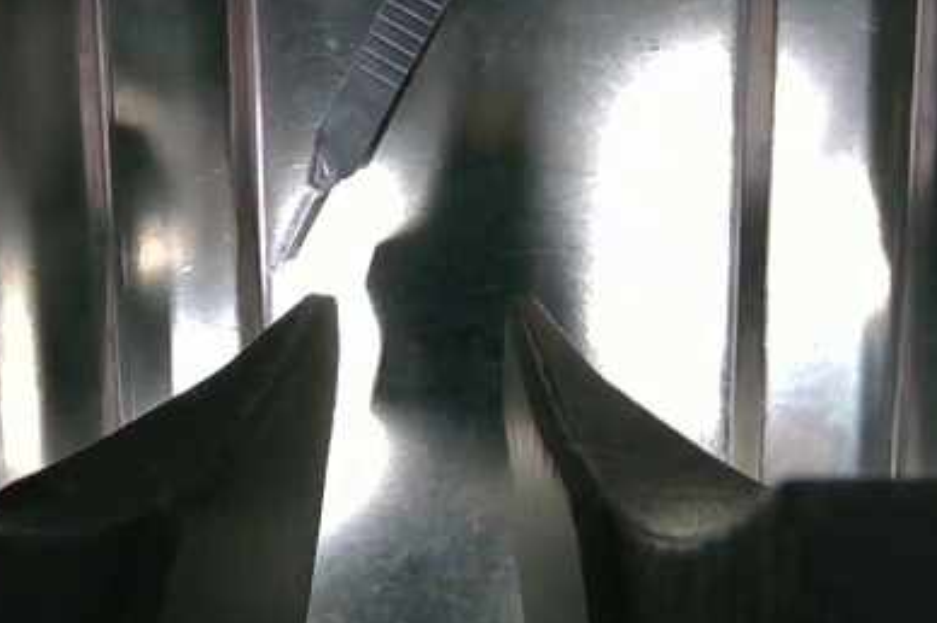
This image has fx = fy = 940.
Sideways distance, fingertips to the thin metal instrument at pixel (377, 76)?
0.3 inches to the left

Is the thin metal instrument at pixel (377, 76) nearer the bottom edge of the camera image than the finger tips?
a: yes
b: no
b

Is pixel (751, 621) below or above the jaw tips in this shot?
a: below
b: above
a

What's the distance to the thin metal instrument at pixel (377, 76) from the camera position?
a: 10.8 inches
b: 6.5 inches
b

